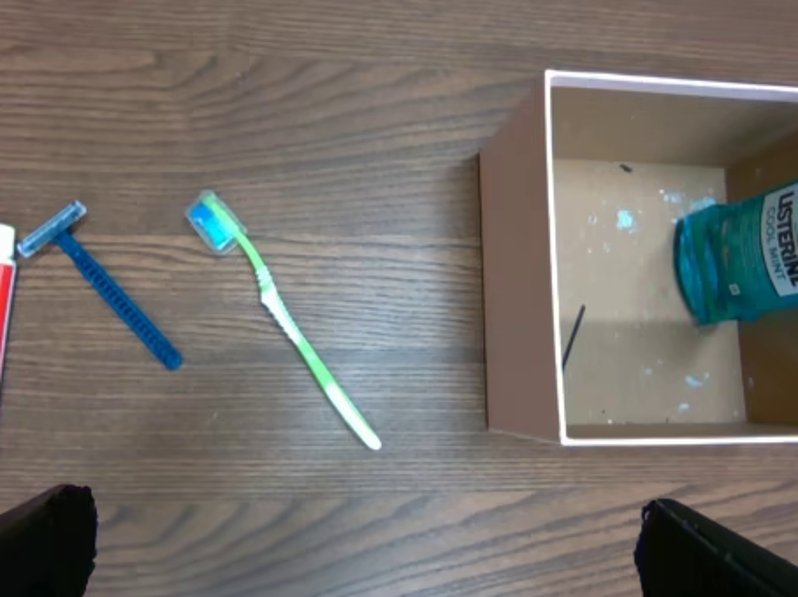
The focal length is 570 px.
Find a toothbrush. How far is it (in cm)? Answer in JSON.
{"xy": [211, 218], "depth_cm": 34.5}
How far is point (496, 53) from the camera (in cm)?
39.7
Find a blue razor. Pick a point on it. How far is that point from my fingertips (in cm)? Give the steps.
Where the fingertips would meet: at (358, 519), depth ~ 9.5 cm
Blue razor: at (51, 230), depth ~ 32.8 cm
Forward = object depth - fingertip depth = 32.8 - 9.5 = 23.3 cm
Right of the fingertips ~ -17.9 cm
Down from the fingertips ~ -8.4 cm
Distance = sqrt(forward**2 + right**2 + down**2) = sqrt(23.3**2 + (-17.9)**2 + (-8.4)**2) = 30.6 cm
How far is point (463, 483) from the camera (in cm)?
35.5
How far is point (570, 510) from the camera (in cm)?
36.2
